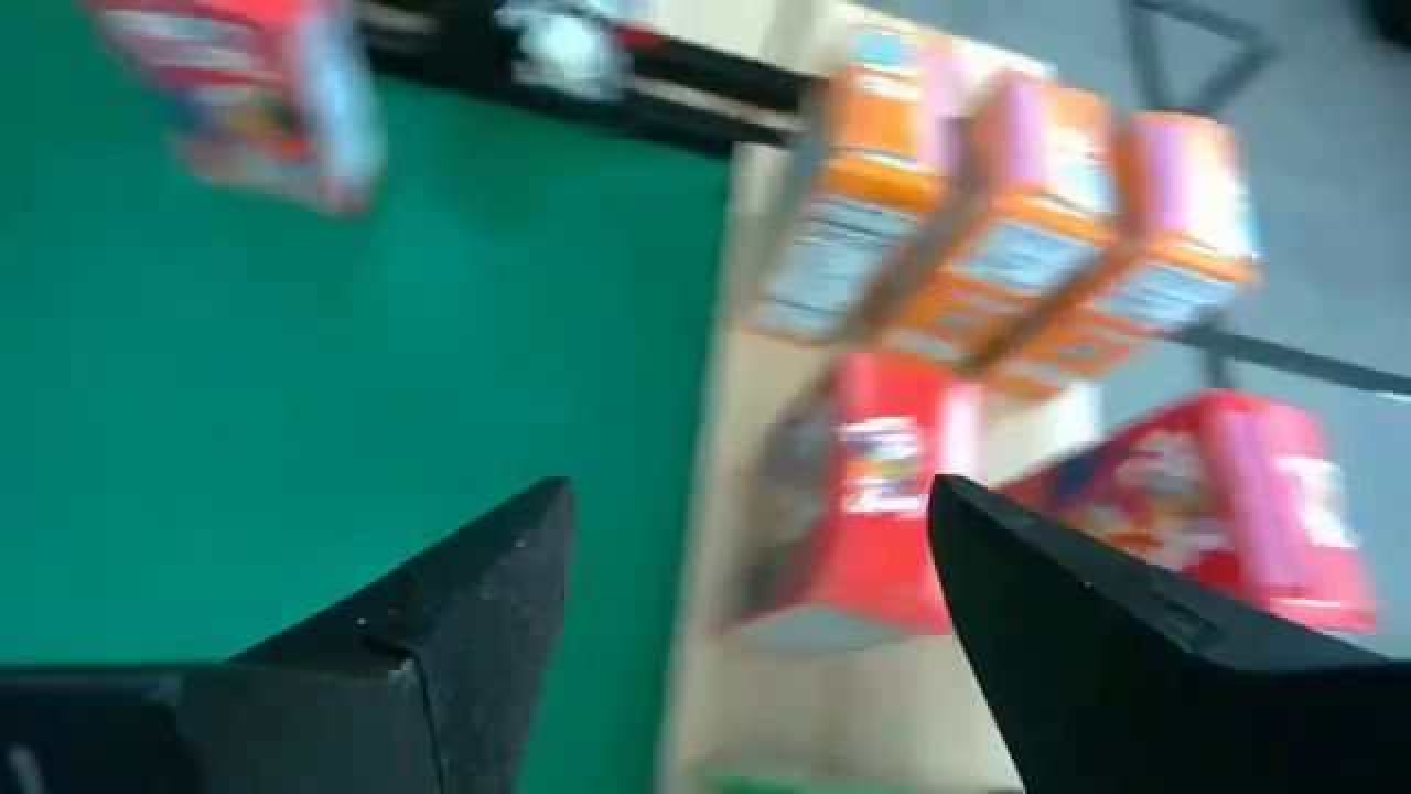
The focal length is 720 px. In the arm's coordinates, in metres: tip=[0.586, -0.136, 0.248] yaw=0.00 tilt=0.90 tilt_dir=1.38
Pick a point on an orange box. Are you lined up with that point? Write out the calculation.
Orange box: at (874, 151)
Where the gripper would land if lowered straight down: (597, 698)
Error right in the image ≈ 0.059 m
Error up in the image ≈ 0.149 m
Image right, in the arm's axes = (cos(yaw), sin(yaw)) = (cos(0.00), sin(0.00)) = (1.000, 0.000)
Image up, in the arm's axes = (-sin(yaw), cos(yaw)) = (0.000, 1.000)
Move = error right * image right + error up * image up = 0.059 * (1.000, 0.000) + 0.149 * (0.000, 1.000) = (0.059, 0.149) m
New position = tip + move = (0.586, -0.136) + (0.059, 0.149) = (0.645, 0.013) m
Length of the move = sqrt(0.059^2 + 0.149^2) = 0.160 m
Lined up (within 0.02 m)? 0.160 >= 0.02, so no
